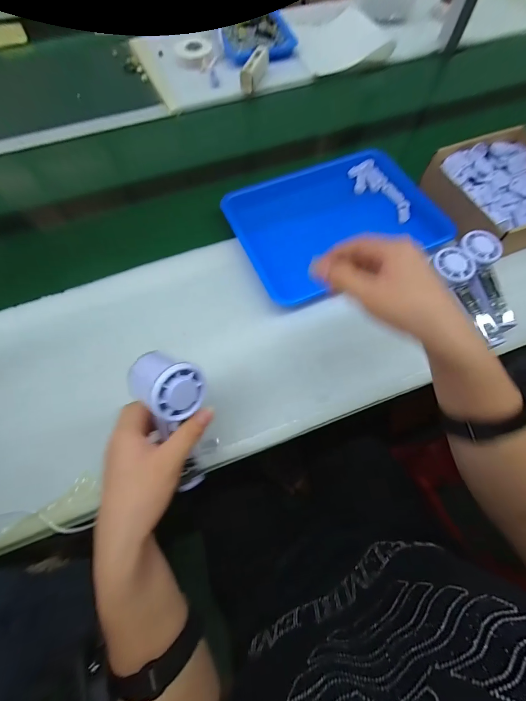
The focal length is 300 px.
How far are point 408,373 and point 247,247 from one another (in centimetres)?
30.9

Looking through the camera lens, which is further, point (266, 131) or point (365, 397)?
point (266, 131)

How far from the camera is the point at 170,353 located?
43.2cm

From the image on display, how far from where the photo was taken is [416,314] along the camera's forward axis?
26.2cm

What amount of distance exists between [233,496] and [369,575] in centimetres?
46.1

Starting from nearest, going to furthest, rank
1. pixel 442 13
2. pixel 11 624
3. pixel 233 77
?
pixel 11 624 < pixel 233 77 < pixel 442 13

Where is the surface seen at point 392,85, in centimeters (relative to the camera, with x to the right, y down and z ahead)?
(36.7, -75.0, 85.1)

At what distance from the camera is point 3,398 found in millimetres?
412

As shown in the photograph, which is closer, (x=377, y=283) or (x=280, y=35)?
(x=377, y=283)

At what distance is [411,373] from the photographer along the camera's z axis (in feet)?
1.31

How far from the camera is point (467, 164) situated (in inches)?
20.18

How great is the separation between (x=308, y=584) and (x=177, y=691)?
51.1cm

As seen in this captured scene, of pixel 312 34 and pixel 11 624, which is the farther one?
pixel 312 34

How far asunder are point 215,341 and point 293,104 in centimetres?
77.1

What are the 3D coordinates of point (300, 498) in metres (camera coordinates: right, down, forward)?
(0.097, 0.386, 0.785)

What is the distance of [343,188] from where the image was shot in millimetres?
572

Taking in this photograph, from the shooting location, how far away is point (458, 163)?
511 millimetres

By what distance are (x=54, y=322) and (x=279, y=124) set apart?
0.81 metres

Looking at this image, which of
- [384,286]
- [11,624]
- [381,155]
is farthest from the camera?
[381,155]

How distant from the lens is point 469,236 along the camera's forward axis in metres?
0.46

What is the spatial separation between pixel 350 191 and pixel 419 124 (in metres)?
0.73

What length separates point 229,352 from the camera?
44.5 cm

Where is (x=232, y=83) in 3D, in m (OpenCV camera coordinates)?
(-0.071, -0.617, 0.695)
